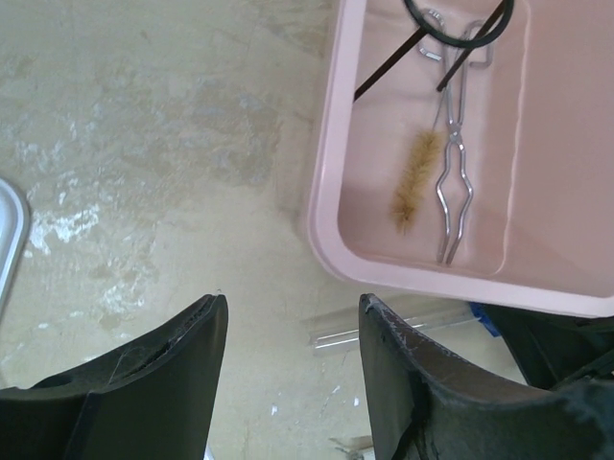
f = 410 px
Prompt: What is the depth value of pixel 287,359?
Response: 33.7 cm.

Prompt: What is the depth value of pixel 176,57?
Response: 32.8 cm.

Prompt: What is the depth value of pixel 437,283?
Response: 21.3 cm.

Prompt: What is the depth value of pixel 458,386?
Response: 6.8 cm.

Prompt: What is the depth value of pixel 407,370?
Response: 7.9 cm.

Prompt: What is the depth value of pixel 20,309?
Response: 29.1 cm.

